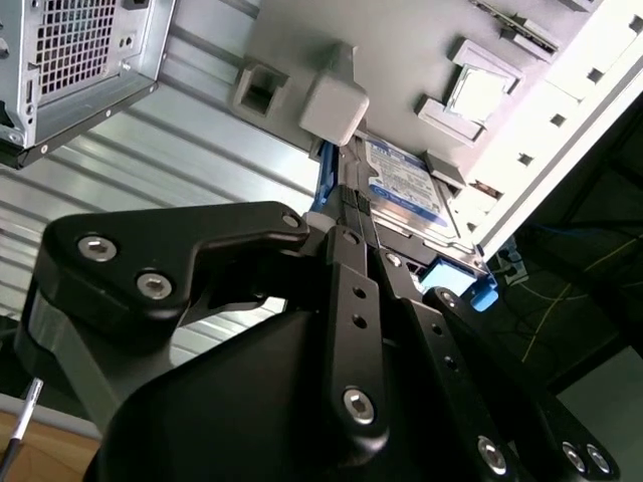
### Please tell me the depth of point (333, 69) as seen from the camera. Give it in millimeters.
201 mm

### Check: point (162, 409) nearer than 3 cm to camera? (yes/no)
no

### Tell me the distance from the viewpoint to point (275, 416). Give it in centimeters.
6.5 cm

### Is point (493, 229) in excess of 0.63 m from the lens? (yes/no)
no

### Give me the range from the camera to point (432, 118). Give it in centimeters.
31.9 cm

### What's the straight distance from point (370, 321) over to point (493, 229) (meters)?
0.348 m

